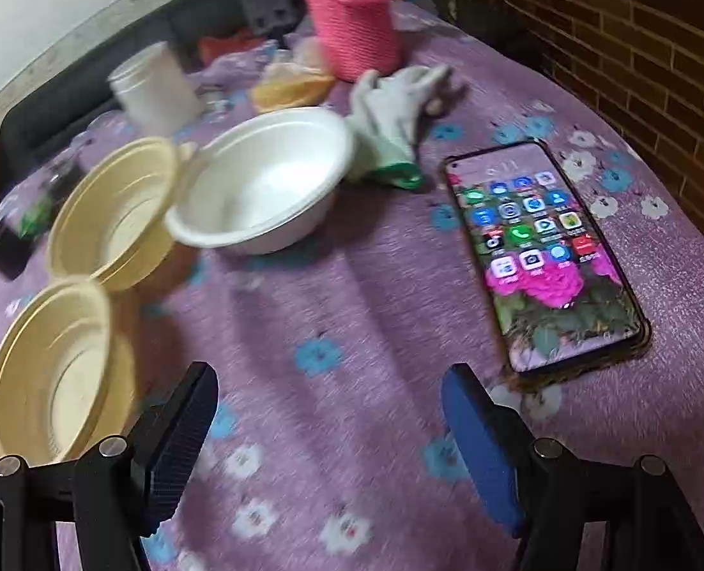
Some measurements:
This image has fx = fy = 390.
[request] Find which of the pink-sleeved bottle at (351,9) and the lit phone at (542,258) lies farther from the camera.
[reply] the pink-sleeved bottle
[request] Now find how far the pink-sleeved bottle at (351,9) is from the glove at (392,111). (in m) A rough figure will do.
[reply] around 0.13 m
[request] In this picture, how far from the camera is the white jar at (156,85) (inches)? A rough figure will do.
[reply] around 14 in
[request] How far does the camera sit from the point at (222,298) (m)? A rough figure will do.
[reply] around 0.23 m
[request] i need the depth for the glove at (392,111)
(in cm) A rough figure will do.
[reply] around 27 cm
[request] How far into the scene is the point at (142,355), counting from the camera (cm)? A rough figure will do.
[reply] around 23 cm
